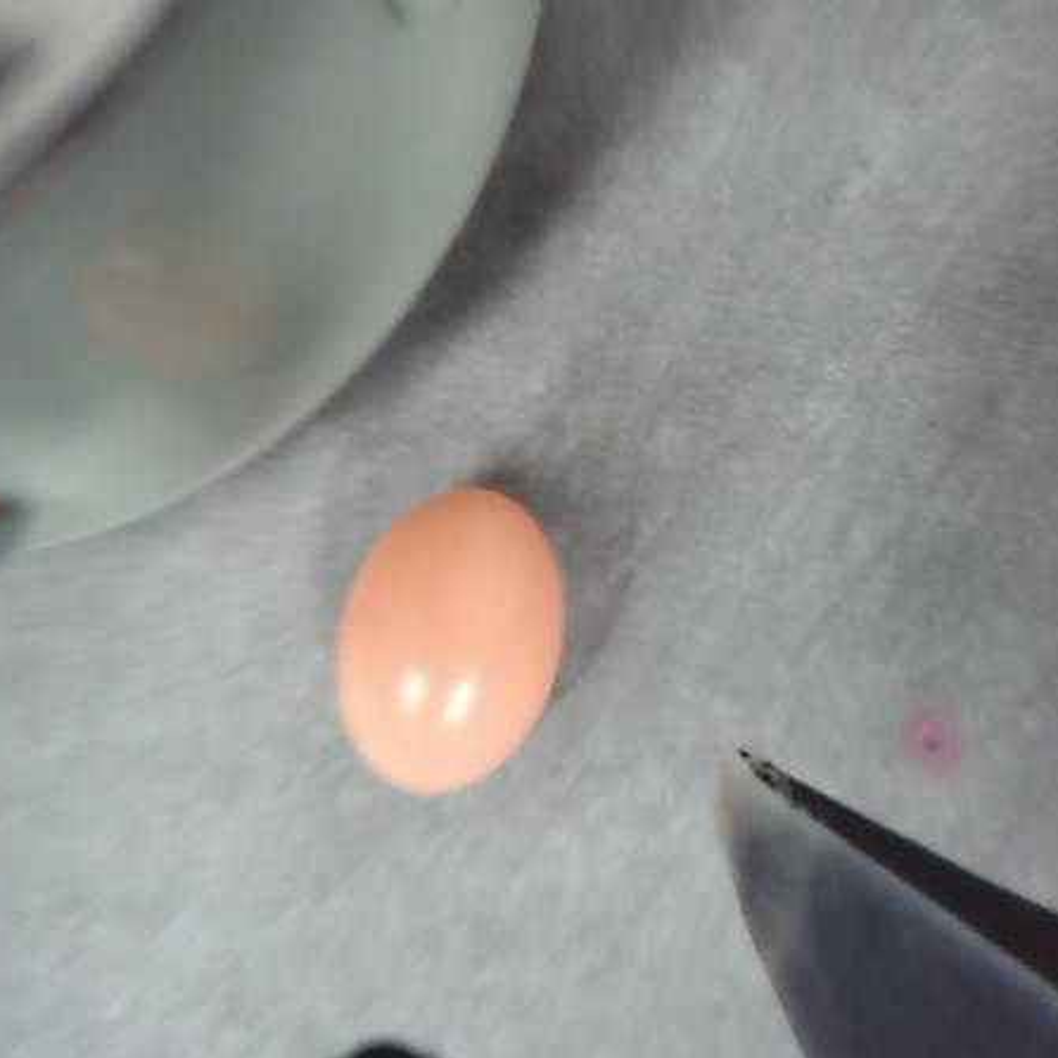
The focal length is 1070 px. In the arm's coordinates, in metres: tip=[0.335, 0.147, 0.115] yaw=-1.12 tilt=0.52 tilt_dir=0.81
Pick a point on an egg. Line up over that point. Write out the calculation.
Egg: pixel (451, 639)
Going straight down, the gripper lands at: (436, 744)
Offset right in the image: about 0.004 m
Offset up in the image: about 0.019 m
Image right, in the arm's axes = (cos(yaw), sin(yaw)) = (cos(-1.12), sin(-1.12)) = (0.436, -0.900)
Image up, in the arm's axes = (-sin(yaw), cos(yaw)) = (0.900, 0.436)
Move = offset right * image right + offset up * image up = 0.004 * (0.436, -0.900) + 0.019 * (0.900, 0.436) = (0.019, 0.005) m
Goal = tip + move = (0.335, 0.147) + (0.019, 0.005) = (0.354, 0.152) m
Distance to move = sqrt(0.019^2 + 0.005^2) = 0.01965 m
Lined up already (within 0.02 m)? 0.01965 < 0.02, so yes
